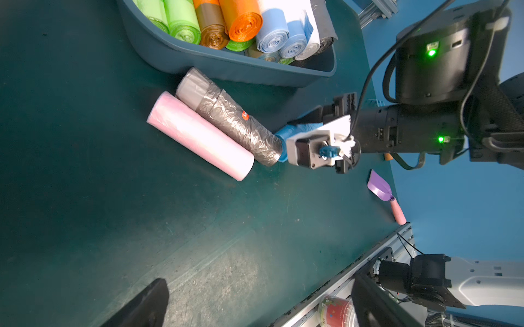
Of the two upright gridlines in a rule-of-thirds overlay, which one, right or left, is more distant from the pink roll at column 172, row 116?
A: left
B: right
B: right
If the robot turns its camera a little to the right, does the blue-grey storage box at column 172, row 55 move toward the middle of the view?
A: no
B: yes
A: no
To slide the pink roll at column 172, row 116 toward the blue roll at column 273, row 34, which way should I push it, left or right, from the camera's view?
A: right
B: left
A: right
